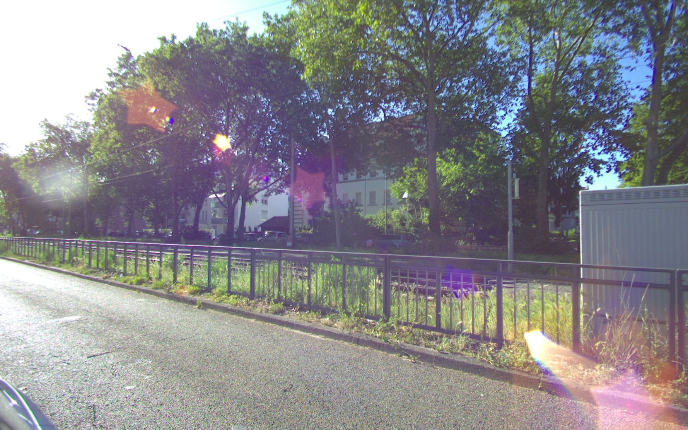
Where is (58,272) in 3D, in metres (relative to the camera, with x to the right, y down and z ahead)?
(-9.48, 1.87, 12.57)

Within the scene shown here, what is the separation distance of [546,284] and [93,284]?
11.7 metres

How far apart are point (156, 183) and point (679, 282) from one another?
5985cm

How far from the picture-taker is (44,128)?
55.0m

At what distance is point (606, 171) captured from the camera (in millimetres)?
21316

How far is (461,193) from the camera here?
37820 millimetres

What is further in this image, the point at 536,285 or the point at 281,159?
the point at 281,159

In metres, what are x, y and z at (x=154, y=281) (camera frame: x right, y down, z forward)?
(-4.58, 1.58, 9.24)

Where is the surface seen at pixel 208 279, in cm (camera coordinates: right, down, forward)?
(-303, 140, 853)

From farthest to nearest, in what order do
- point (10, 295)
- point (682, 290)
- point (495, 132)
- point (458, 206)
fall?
point (458, 206)
point (495, 132)
point (10, 295)
point (682, 290)

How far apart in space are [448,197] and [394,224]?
27.4 ft

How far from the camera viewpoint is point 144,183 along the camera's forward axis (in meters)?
51.2

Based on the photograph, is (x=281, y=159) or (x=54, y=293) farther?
(x=281, y=159)

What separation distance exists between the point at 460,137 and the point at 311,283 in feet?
49.2

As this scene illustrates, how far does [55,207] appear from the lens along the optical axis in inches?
2983

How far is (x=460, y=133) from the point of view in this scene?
891 inches

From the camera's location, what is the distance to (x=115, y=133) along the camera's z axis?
30614 mm

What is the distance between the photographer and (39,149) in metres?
58.5

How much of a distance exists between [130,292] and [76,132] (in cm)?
6803

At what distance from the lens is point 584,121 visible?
68.3ft

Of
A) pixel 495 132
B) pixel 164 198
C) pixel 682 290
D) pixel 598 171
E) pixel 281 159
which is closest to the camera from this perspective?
pixel 682 290

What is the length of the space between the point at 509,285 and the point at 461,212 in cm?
2879

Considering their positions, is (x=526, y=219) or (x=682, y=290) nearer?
(x=682, y=290)
